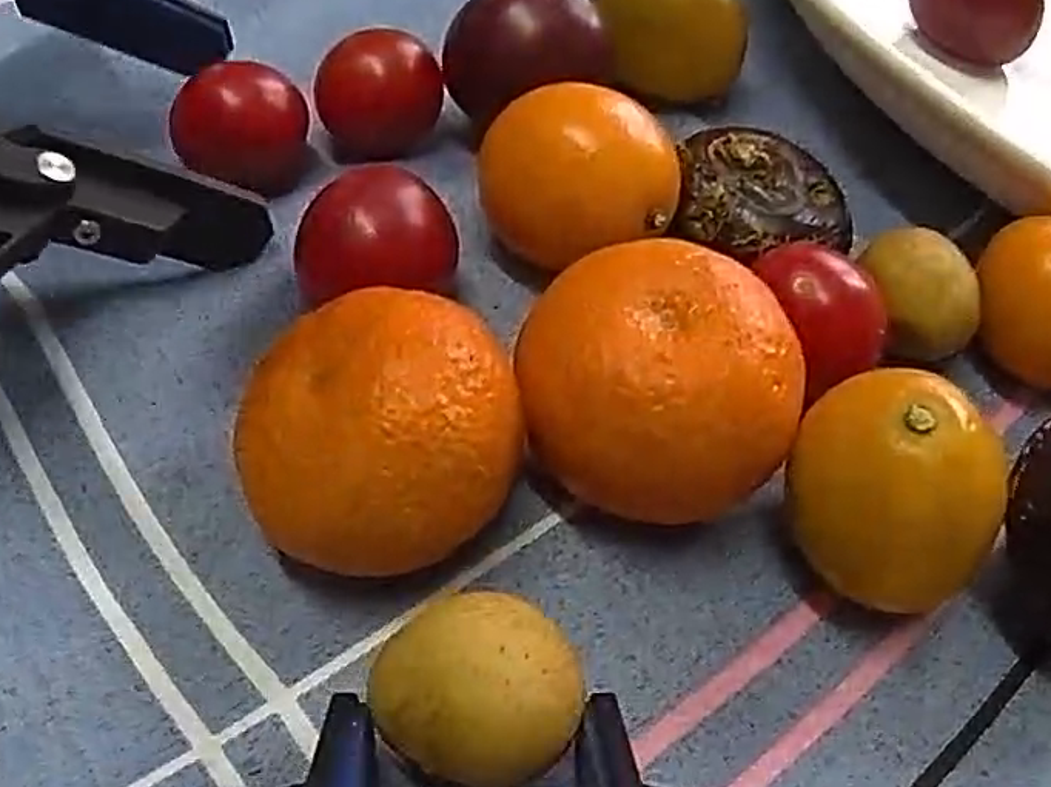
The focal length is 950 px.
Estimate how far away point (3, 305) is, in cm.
17.6
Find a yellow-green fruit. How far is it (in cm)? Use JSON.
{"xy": [473, 689], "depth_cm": 11.4}
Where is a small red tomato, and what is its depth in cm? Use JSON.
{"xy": [372, 224], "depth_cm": 16.1}
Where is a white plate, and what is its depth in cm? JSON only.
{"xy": [1048, 119], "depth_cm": 21.8}
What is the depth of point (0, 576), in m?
0.143
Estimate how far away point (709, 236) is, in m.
0.174
